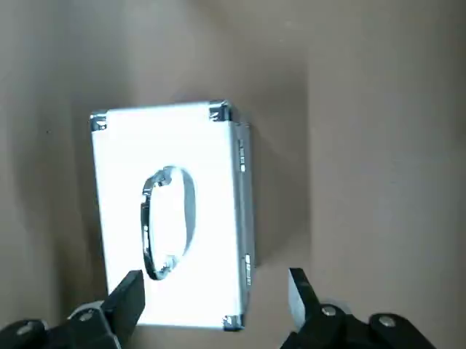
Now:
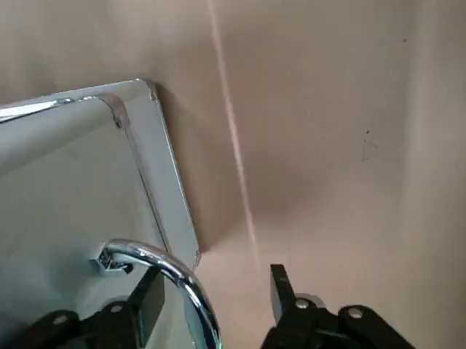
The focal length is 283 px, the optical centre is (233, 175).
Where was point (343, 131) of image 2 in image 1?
[378, 161]
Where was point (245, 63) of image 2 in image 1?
[314, 113]
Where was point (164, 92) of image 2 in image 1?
[252, 128]
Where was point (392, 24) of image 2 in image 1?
[406, 99]
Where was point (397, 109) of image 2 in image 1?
[412, 148]
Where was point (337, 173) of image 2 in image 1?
[373, 193]
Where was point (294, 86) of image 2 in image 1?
[346, 130]
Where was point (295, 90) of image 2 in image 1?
[346, 132]
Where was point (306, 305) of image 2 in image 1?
on the gripper
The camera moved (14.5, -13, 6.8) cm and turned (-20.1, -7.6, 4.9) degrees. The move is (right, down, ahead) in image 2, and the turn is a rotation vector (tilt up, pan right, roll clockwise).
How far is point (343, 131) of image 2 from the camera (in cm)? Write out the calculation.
In image 1: (378, 161)
Lens distortion: small
With the camera's turn undone = (378, 161) rotated by (20.1, 7.6, -4.9) degrees = (440, 32)
Shift in y = 32 − 131 = -99 px
Pixels from centre = 32 − 175 = -143 px
Depth = (focal length × move down − pixels from centre × move ahead) ÷ shift = (283 × (-13) − (-143) × 6.8) ÷ (-99) = (-3679 − (-972.4)) ÷ (-99) = -2706.6 ÷ (-99) = 27.3 cm
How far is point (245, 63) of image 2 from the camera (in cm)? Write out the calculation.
In image 1: (314, 113)
Lens distortion: small
With the camera's turn undone = (314, 113) rotated by (20.1, 7.6, -4.9) degrees = (363, -23)
Shift in x = 363 − 245 = 118 px
Pixels from centre = 363 − 233 = 130 px
Depth = (focal length × move right − pixels from centre × move ahead) ÷ shift = (283 × 14.5 − 130 × 6.8) ÷ 118 = (4103.5 − 884) ÷ 118 = 3219.5 ÷ 118 = 27.3 cm
